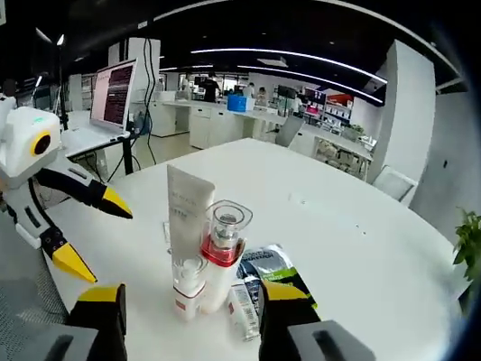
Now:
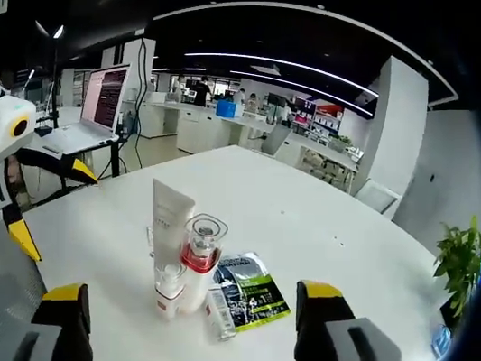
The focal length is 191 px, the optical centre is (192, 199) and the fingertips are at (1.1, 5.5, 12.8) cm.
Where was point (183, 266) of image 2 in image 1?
[204, 260]
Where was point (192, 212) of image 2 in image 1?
[212, 198]
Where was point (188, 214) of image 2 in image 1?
[207, 201]
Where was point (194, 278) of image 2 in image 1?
[216, 273]
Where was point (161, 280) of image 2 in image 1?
[179, 277]
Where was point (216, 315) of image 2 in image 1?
[240, 313]
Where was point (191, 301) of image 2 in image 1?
[213, 299]
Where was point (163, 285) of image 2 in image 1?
[182, 283]
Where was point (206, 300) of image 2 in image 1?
[228, 297]
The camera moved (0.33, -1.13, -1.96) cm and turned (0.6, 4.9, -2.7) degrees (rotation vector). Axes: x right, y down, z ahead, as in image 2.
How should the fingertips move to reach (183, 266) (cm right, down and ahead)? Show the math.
Match in image 1: (204, 260)
Lens distortion: small
Without the rotation = (204, 260) rotated by (-0.6, -4.9, 2.7) degrees = (185, 262)
Parallax in y = 262 - 266 = -4 px, too small to triangulate
Estimated depth ≈ 19.6 cm
Right of the camera ≈ -1.0 cm
Down from the camera ≈ 7.2 cm
Offset = (right, down, depth) - fingertips = (-1.0, 7.2, 19.6) - (1.1, 5.5, 12.8) = (-2.1, 1.7, 6.8) cm
Between the fingers? no
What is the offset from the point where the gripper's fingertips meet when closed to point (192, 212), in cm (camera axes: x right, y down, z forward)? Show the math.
Match in image 1: (212, 198)
Lens distortion: small
Without the rotation = (212, 198) rotated by (-0.6, -4.9, 2.7) degrees = (196, 201)
Parallax in y = 201 - 212 = -11 px
Pixels from centre = 201 - 199 = 2 px
Depth = (focal length · move down - pixels from centre · move ahead) / parallax = (191 · (-1.13) - 2 · (-1.96)) / (-11) = (-215.83 - (-3.92)) / (-11) = -211.91 / (-11) = 19.3 cm
Right of the camera = (x - centre x) · depth / focal length = (192 - 192) · 19.3 / 191 = 0.0 cm
Down from the camera = (y - centre y) · depth / focal length = (212 - 199) · 19.3 / 191 = 1.3 cm
Offset = (right, down, depth) - fingertips = (0.0, 1.3, 19.3) - (1.1, 5.5, 12.8) = (-1.1, -4.2, 6.5) cm
Between the fingers? no
